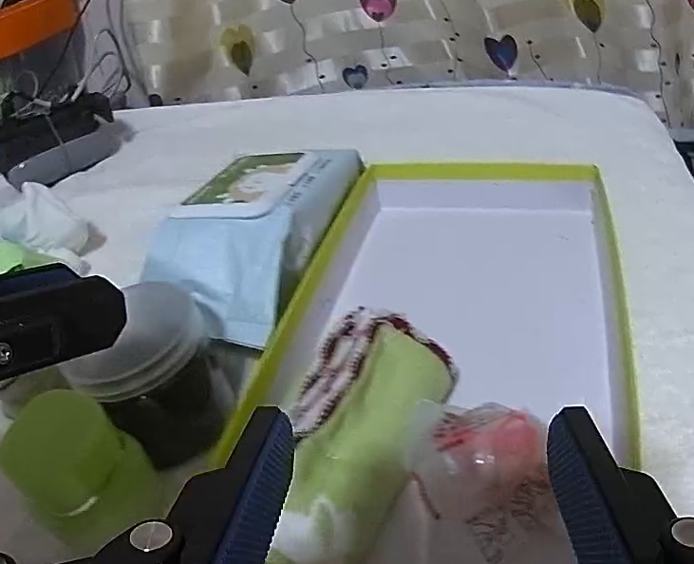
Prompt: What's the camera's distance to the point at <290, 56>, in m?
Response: 0.757 meters

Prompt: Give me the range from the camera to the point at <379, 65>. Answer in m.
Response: 0.769 meters

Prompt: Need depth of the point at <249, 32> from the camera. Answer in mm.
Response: 739 millimeters

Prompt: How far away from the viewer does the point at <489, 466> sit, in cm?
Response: 18.4 centimeters

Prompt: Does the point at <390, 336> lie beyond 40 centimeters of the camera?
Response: No

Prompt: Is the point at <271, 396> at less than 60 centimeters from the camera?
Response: Yes

